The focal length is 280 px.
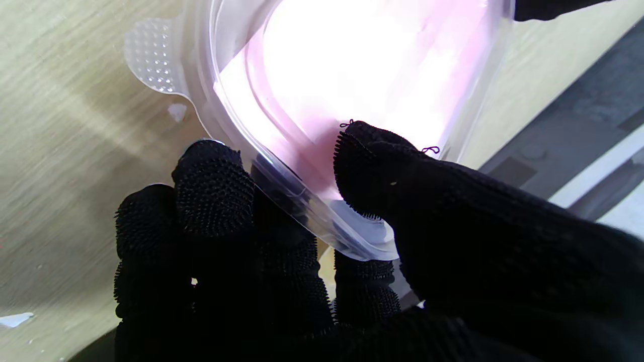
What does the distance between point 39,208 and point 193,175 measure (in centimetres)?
8.9

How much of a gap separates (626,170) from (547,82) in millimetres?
195

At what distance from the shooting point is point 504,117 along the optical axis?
420 millimetres

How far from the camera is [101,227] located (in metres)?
0.133

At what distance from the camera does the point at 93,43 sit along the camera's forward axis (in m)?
0.089

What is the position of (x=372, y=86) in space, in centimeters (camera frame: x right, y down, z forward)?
(3.5, -5.6, 15.8)

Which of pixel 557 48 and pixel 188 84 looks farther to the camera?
pixel 557 48

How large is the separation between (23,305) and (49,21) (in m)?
0.139

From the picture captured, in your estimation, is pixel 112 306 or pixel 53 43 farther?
pixel 112 306

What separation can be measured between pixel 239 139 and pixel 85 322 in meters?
0.162

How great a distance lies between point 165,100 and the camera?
0.372 feet

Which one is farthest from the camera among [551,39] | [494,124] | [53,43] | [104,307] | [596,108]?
[596,108]

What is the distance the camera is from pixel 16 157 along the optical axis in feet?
0.312

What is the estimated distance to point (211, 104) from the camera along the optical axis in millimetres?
111

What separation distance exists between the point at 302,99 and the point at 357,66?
0.039 meters

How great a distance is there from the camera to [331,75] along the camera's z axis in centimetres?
13.7

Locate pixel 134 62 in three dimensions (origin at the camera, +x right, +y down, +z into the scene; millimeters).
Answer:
(-64, -44, 98)

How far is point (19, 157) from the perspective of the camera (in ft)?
0.314

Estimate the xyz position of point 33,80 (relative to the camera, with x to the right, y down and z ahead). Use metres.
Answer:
(-0.088, -0.032, 0.085)

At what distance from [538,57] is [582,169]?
25.6cm

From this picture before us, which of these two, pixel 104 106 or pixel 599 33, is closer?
pixel 104 106

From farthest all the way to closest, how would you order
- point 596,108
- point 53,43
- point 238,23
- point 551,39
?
point 596,108, point 551,39, point 238,23, point 53,43

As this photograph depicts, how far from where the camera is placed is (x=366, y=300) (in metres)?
0.120
